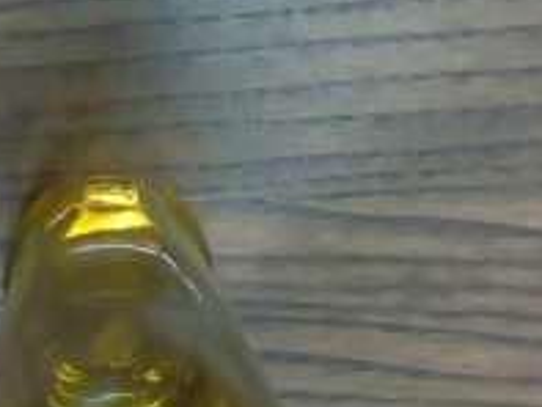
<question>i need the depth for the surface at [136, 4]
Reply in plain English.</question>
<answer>19.2 centimeters from the camera.</answer>
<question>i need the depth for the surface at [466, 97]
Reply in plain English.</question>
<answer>21.1 centimeters from the camera.</answer>
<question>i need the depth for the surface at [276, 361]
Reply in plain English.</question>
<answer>21.4 centimeters from the camera.</answer>
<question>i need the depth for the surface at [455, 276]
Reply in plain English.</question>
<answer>21.8 centimeters from the camera.</answer>
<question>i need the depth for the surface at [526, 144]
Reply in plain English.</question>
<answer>21.5 centimeters from the camera.</answer>
